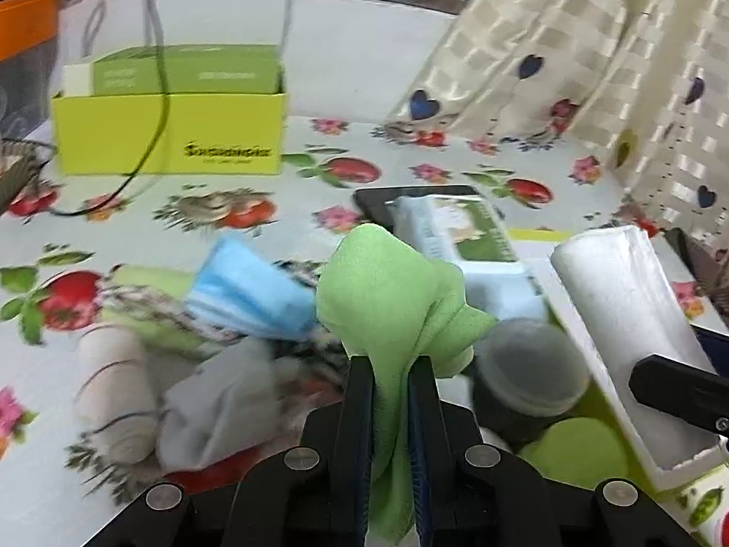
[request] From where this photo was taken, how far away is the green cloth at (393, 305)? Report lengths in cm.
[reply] 11.7 centimetres
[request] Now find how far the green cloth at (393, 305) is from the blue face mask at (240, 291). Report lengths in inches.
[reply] 6.3 inches
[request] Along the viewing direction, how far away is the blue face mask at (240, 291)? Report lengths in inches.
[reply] 9.9 inches
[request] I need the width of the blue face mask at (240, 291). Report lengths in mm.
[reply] 44 millimetres
